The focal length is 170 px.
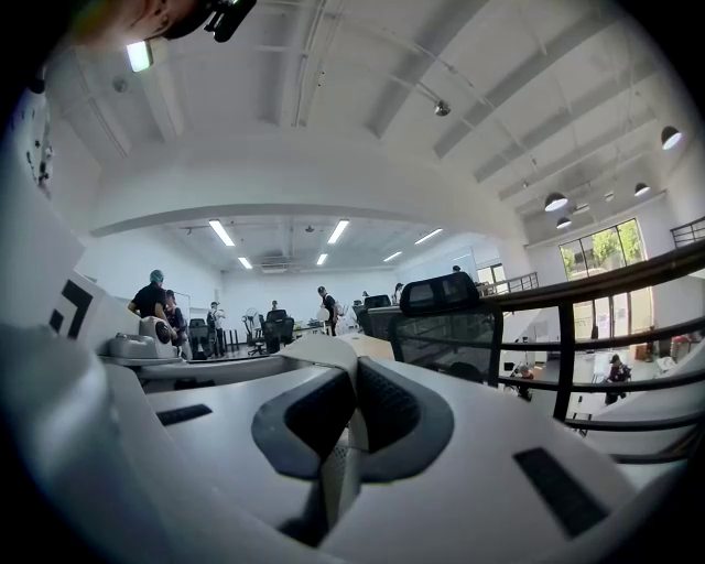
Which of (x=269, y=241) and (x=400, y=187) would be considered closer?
(x=400, y=187)

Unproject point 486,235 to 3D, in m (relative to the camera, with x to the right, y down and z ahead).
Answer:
(2.898, -0.935, 3.050)

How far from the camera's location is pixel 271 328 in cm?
217.0

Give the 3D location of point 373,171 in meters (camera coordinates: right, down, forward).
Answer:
(0.250, -1.430, 2.000)

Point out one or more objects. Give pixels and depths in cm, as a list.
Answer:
- backrest [445, 332]: 66.3 cm

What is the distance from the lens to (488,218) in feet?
10.246

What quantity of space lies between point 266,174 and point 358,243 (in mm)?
3863

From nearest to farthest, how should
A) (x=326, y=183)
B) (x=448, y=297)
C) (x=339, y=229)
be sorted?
(x=448, y=297), (x=326, y=183), (x=339, y=229)

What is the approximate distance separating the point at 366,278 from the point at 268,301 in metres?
3.359

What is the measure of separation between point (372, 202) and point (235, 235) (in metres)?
3.968

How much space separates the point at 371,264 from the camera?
5.806 m

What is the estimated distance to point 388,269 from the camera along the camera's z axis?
5.863m

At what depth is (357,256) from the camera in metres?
5.570

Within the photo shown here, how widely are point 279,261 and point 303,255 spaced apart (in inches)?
33.55

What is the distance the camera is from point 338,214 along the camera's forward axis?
72.45 inches

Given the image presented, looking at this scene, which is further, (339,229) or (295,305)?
(295,305)

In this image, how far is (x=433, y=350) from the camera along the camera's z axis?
671 millimetres

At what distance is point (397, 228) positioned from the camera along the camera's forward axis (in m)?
4.656
